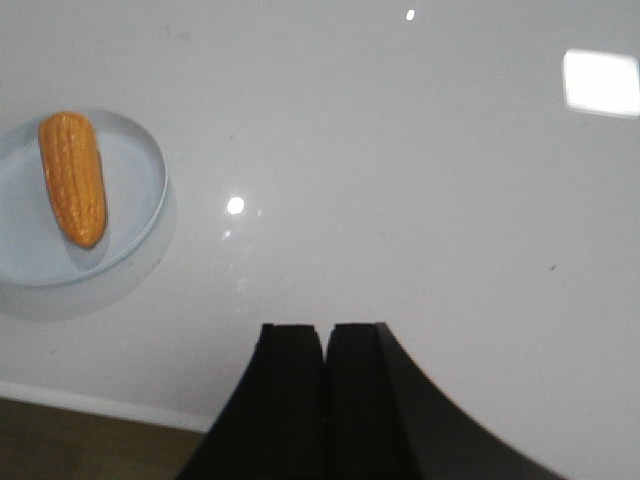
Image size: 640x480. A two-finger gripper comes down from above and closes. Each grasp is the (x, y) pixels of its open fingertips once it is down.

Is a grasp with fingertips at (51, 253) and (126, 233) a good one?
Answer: No

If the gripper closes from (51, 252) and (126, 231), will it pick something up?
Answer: No

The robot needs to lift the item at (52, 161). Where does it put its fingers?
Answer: [[43, 194], [115, 177]]

